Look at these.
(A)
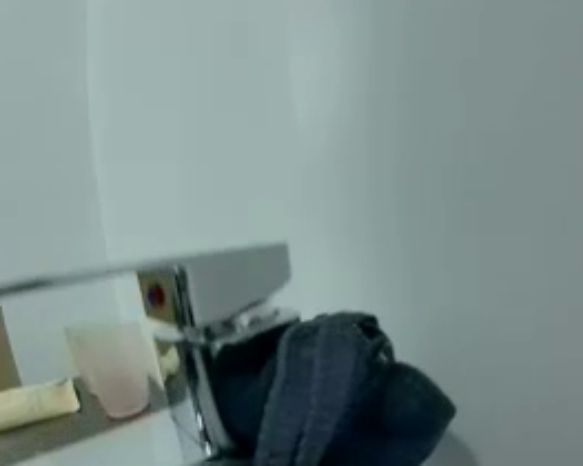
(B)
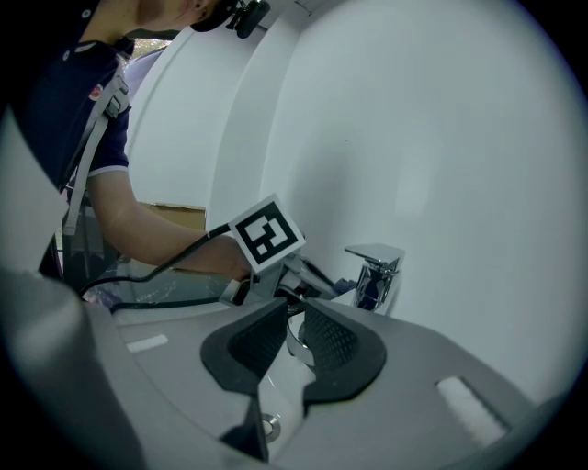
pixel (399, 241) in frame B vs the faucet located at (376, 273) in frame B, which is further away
pixel (399, 241) in frame B
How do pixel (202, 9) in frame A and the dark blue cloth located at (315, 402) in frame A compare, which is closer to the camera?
the dark blue cloth located at (315, 402) in frame A
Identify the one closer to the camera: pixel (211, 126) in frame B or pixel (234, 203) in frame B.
pixel (234, 203) in frame B
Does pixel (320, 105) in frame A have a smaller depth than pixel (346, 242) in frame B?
yes
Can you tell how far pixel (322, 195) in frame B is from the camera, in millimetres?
around 320 mm
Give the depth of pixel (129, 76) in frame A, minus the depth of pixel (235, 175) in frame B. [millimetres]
-128 mm
